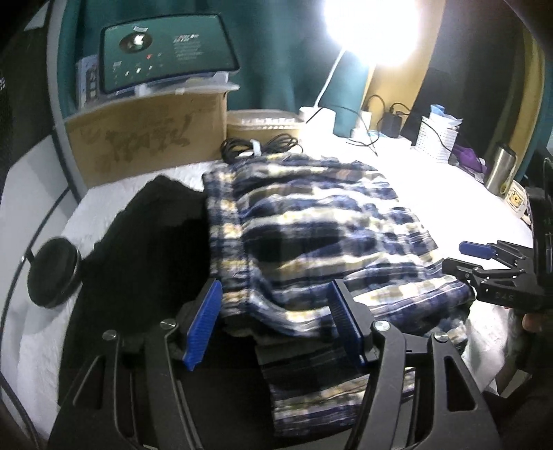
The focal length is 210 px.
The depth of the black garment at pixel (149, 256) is 16 cm.
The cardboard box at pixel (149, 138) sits 26 cm from the camera.
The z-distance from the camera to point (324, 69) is 34 cm.
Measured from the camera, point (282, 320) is 12 cm away.
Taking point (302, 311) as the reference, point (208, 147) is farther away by 19 cm.
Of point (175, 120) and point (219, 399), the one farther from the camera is point (175, 120).
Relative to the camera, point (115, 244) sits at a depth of 17 cm.
